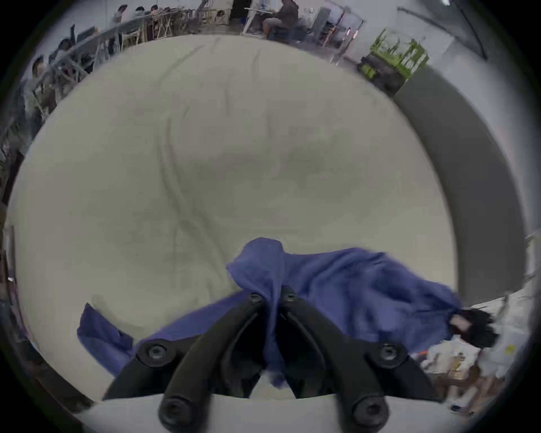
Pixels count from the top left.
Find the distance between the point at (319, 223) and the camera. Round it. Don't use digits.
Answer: twenty-three centimetres
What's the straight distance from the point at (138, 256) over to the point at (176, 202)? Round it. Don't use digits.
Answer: eight centimetres
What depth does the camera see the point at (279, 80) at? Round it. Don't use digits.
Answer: thirty-four centimetres
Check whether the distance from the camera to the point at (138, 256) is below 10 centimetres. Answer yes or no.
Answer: no
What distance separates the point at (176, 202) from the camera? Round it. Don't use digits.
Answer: eighteen centimetres
